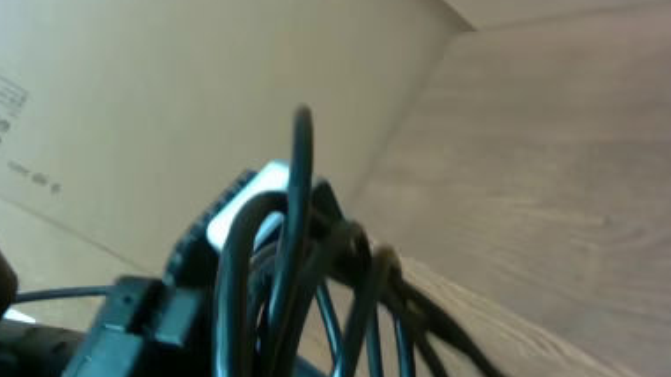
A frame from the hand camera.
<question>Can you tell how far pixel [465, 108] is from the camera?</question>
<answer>88.1 centimetres</answer>
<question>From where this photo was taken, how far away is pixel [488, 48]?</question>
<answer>92.0 centimetres</answer>
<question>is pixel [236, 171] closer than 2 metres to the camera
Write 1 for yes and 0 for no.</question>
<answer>1</answer>
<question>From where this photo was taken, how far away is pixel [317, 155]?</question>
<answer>97.4 centimetres</answer>
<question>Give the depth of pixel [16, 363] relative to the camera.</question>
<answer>17.4 centimetres</answer>
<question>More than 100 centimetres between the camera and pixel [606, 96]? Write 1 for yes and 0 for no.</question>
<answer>0</answer>
